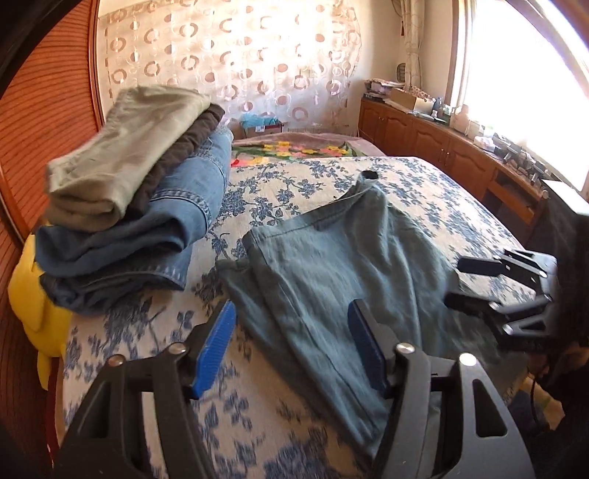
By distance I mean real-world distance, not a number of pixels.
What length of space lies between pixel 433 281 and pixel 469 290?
2.04 inches

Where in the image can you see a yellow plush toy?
(33, 306)

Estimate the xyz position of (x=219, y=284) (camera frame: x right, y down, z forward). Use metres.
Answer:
(-0.067, 0.036, 0.198)

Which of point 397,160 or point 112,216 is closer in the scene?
point 112,216

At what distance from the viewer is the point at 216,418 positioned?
0.115 metres

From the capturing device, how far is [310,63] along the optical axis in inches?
58.90

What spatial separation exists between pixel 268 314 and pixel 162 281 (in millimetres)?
92

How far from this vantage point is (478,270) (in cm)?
17.6

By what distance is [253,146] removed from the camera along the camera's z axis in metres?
1.159

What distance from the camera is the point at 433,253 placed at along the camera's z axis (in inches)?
8.04

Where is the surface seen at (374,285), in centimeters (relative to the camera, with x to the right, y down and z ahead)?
(7.3, 3.6, 19.1)

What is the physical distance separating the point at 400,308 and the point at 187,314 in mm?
180

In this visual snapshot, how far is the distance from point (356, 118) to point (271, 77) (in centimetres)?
93.5

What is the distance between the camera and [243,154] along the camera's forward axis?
1.090m

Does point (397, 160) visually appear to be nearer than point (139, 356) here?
No

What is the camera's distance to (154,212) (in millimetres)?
126

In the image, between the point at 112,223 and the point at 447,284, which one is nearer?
the point at 112,223

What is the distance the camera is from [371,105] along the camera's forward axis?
5.748 ft

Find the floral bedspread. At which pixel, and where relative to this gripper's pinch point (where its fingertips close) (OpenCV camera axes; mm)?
(423, 192), offset (233, -128, 216)
